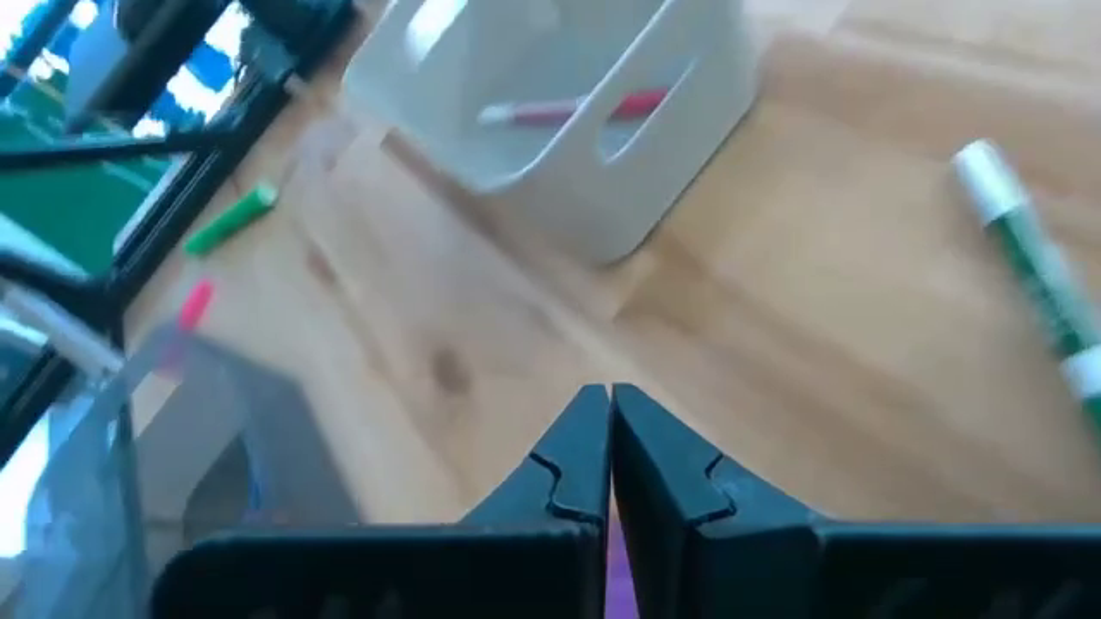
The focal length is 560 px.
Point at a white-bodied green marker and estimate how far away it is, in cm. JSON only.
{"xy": [1000, 196], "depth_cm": 17.8}
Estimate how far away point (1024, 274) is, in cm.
16.9
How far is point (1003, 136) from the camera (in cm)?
19.2
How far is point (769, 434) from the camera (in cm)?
19.6
